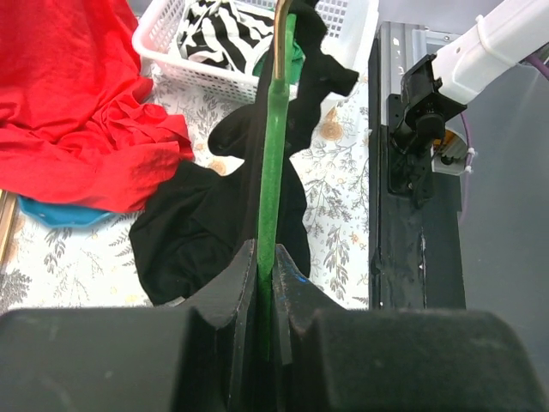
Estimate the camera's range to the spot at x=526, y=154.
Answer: 56.1cm.
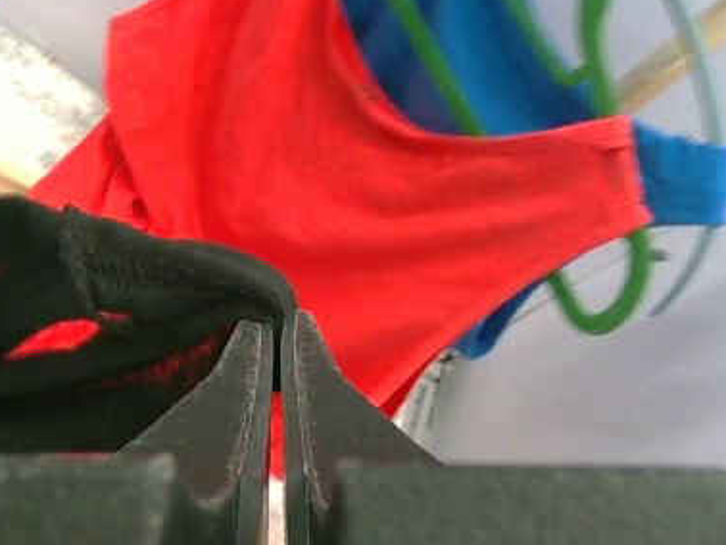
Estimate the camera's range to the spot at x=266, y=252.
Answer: 58.8cm.
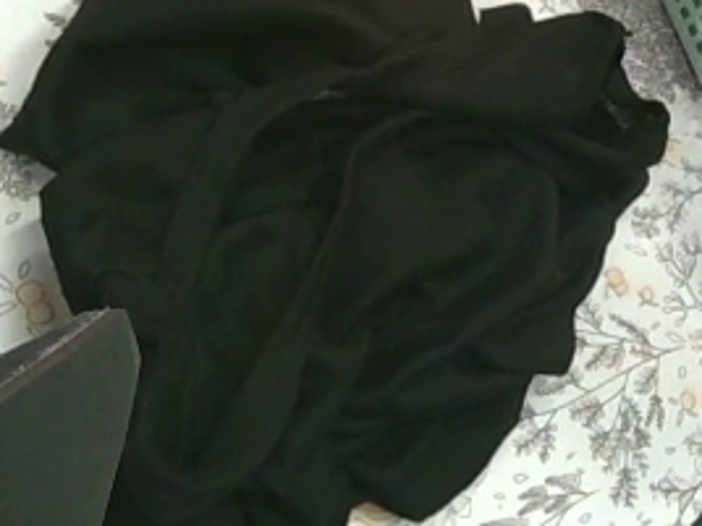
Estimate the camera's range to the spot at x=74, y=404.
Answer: 13.0cm.
